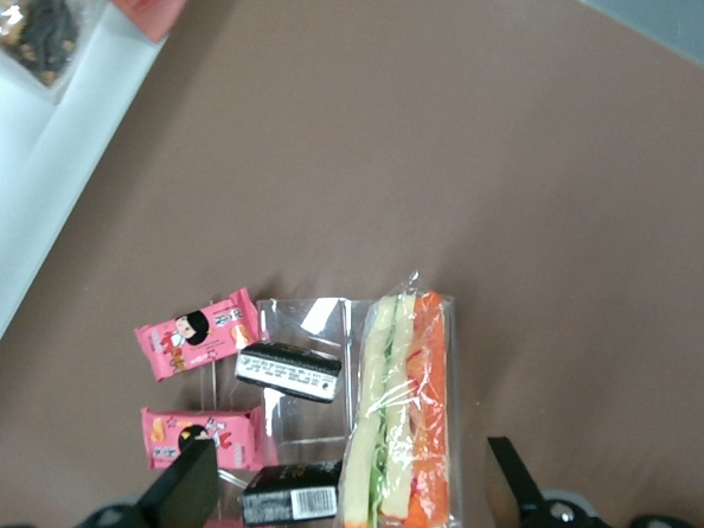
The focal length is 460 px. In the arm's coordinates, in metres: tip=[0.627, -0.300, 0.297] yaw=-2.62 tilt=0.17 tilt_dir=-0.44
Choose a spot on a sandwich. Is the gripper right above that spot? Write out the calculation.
Sandwich: pixel (403, 409)
Going straight down, the gripper lands at: (386, 381)
Gap right in the image ≈ 0.010 m
Gap up in the image ≈ -0.014 m
Image right, in the arm's axes = (cos(yaw), sin(yaw)) = (cos(-2.62), sin(-2.62)) = (-0.867, -0.498)
Image up, in the arm's axes = (-sin(yaw), cos(yaw)) = (0.498, -0.867)
Move = gap right × image right + gap up × image up = 0.010 × (-0.867, -0.498) + (-0.014) × (0.498, -0.867) = (-0.016, 0.007) m
Target = tip + move = (0.627, -0.300) + (-0.016, 0.007) = (0.611, -0.293) m
Distance to move = √((-0.016)² + 0.007²) = 0.017 m
Lined up (within 0.02 m)? 0.017 < 0.02, so yes
